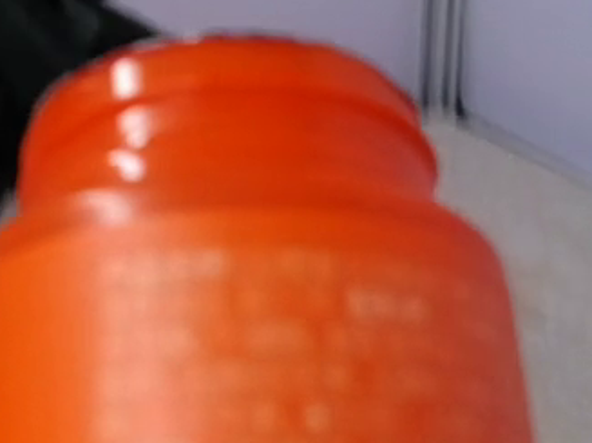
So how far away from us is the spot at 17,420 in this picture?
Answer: ~6.1 centimetres
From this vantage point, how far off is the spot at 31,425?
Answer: ~6.0 centimetres
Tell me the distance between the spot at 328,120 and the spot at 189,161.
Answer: ~1.3 centimetres
